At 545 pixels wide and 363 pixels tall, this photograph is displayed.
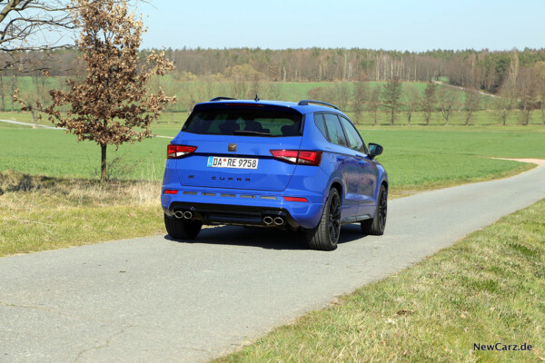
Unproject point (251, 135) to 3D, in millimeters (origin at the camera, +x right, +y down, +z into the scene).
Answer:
(-260, -559, 8414)

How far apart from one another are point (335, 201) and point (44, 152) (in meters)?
42.2

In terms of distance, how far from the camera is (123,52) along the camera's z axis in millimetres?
18547

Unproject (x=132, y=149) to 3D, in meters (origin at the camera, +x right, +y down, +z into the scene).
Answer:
(-11.70, -2.69, 57.53)

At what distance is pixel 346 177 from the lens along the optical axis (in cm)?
938

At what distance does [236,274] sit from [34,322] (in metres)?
2.56

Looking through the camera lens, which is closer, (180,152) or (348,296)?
(348,296)

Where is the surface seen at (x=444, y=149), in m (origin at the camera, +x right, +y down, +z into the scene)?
(17.87, -3.35, 71.62)

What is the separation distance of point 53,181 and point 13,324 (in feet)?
56.7

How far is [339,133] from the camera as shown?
31.8 ft

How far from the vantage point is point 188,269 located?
7090 millimetres

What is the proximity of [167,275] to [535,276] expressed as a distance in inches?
165

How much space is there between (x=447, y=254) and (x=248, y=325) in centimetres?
446

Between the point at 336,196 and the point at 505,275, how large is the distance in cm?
234

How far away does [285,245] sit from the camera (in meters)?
9.43

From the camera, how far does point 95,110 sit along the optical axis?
58.8ft

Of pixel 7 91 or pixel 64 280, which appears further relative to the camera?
pixel 7 91

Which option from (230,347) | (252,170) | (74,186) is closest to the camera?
(230,347)

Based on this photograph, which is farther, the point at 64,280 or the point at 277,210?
the point at 277,210

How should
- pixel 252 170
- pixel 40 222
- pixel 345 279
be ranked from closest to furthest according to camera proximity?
1. pixel 345 279
2. pixel 252 170
3. pixel 40 222

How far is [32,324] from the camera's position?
468cm

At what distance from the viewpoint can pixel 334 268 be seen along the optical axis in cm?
768

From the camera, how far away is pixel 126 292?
19.3ft
